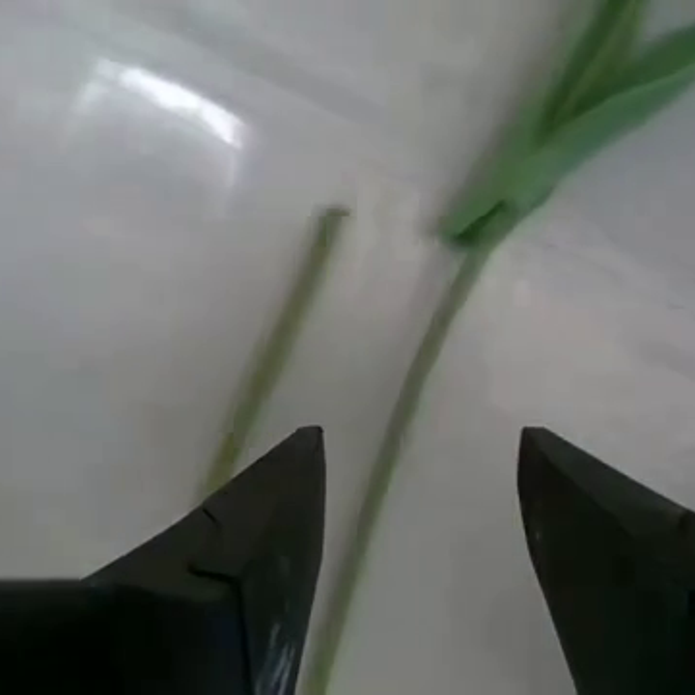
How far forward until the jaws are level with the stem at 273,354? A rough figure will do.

Approx. 3 cm.

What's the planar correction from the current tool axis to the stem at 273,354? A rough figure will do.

Left: 3 cm, up: 1 cm.

